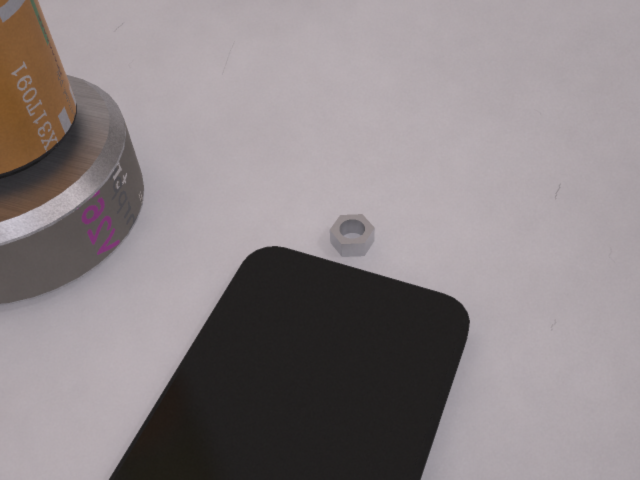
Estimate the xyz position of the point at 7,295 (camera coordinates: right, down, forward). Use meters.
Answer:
(-0.096, 0.017, 0.222)

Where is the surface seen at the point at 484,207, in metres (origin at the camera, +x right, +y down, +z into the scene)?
(0.057, -0.011, 0.248)

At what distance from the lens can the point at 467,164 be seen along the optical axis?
0.26 metres

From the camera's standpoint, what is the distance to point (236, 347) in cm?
20.5

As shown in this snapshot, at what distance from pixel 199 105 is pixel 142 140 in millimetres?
29

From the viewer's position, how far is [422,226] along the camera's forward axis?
0.799ft

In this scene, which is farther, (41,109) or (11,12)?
(41,109)

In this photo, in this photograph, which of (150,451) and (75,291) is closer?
(150,451)

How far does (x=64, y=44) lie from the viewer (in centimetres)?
32.7

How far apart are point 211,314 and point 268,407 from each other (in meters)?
0.04

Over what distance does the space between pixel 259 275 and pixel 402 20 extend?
162mm

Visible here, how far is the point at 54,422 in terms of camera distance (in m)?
0.20

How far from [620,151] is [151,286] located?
6.84 inches

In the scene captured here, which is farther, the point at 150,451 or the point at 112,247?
the point at 112,247

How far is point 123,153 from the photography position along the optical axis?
0.758 ft

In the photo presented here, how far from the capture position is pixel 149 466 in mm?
183

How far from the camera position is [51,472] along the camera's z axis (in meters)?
0.19

